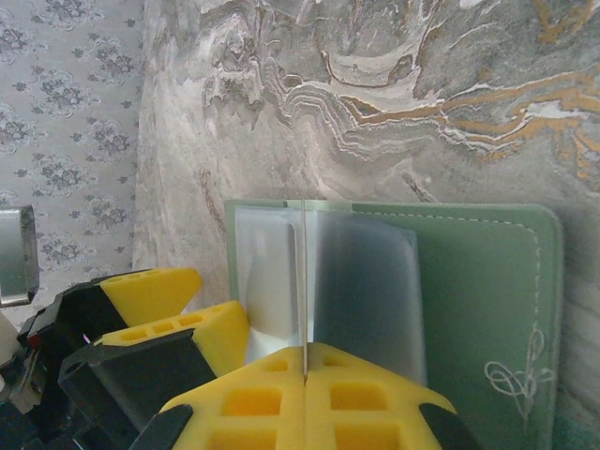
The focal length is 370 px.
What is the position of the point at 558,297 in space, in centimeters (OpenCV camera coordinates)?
(5.1, 1.4, 7.1)

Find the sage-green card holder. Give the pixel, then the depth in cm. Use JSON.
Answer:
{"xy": [478, 300], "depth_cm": 8.5}

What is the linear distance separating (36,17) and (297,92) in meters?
0.52

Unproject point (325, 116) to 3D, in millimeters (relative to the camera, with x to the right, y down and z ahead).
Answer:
(9, -42, 140)

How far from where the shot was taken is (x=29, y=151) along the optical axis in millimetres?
508

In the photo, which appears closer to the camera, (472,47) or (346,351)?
(472,47)

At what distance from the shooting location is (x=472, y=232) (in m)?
0.09

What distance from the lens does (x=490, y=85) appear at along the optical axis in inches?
3.34

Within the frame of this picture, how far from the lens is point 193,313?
0.542 feet

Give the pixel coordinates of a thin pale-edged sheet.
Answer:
(305, 281)

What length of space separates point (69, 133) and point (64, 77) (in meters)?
0.08

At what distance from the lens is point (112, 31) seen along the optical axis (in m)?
0.52

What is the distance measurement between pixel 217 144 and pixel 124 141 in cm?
40.1

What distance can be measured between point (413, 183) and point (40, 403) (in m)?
0.17

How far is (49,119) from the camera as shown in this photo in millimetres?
510

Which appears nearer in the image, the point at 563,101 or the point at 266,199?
the point at 563,101

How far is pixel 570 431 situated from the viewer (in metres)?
0.07

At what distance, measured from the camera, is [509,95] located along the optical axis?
0.08m

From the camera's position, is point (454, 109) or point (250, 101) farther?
point (250, 101)
